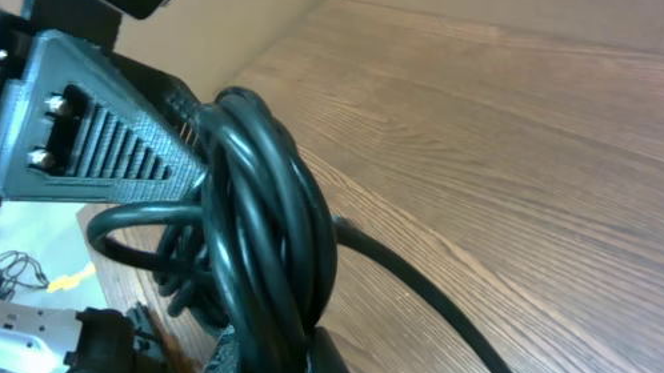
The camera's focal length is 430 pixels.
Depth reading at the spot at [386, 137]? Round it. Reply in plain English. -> The spot at [386, 137] sits about 70 cm away.
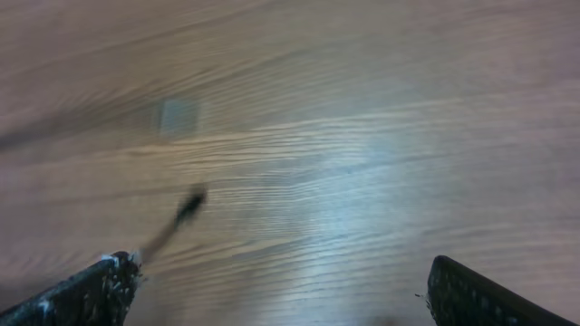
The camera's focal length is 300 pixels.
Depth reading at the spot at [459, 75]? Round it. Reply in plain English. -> The spot at [459, 75] sits about 39 cm away.
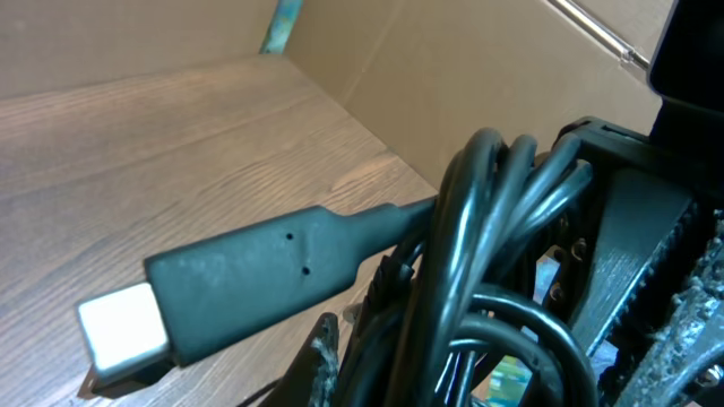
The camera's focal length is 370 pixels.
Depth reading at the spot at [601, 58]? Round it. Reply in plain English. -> The spot at [601, 58] sits about 61 cm away.
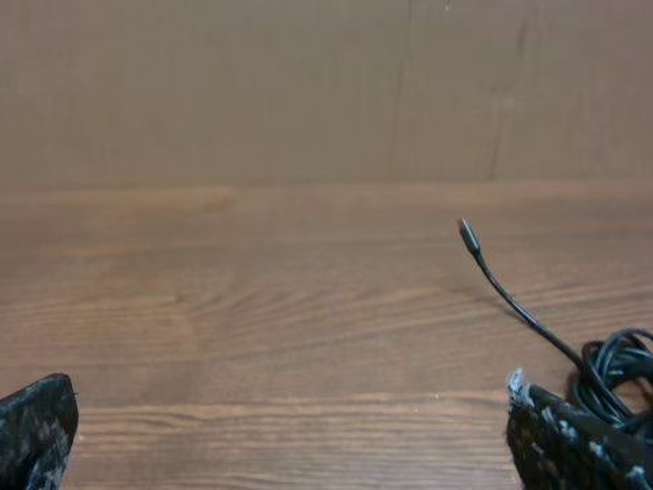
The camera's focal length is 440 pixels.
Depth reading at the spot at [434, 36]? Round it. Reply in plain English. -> The spot at [434, 36] sits about 55 cm away.
